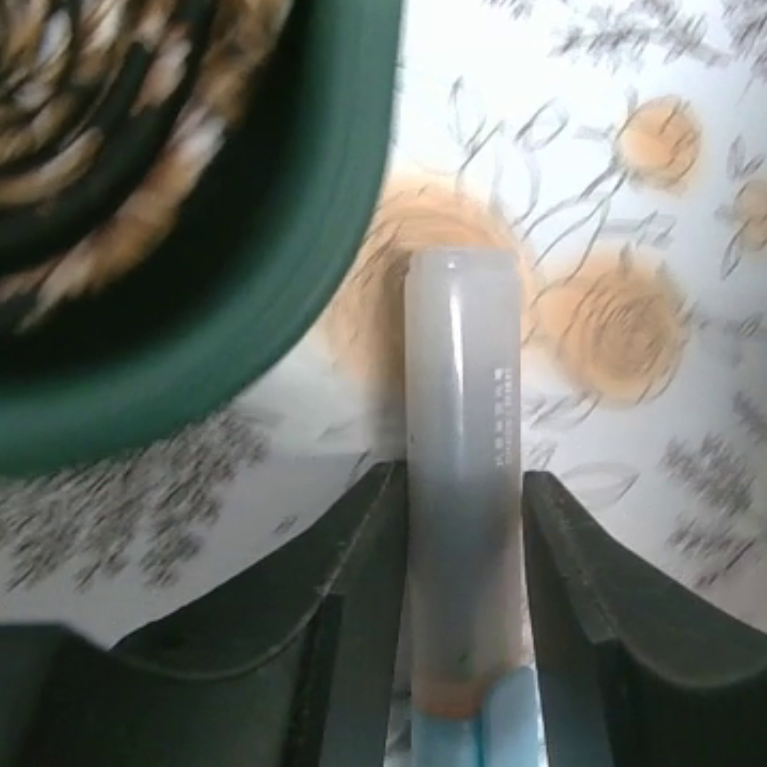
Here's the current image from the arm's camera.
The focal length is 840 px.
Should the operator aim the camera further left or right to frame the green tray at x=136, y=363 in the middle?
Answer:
left
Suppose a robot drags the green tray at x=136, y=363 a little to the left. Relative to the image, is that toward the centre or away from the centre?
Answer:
away from the centre
